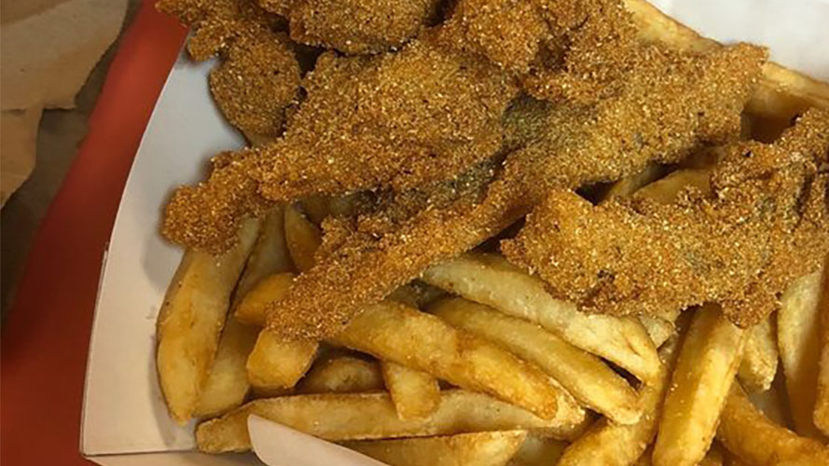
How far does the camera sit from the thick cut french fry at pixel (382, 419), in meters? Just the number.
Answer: 0.357
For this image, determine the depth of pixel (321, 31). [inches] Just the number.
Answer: 14.0
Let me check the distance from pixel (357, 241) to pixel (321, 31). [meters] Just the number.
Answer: 0.050
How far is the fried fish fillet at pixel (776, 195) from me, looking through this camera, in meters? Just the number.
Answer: 0.352
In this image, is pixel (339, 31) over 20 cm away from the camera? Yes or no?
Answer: Yes.
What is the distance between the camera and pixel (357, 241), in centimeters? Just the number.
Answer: 36.1
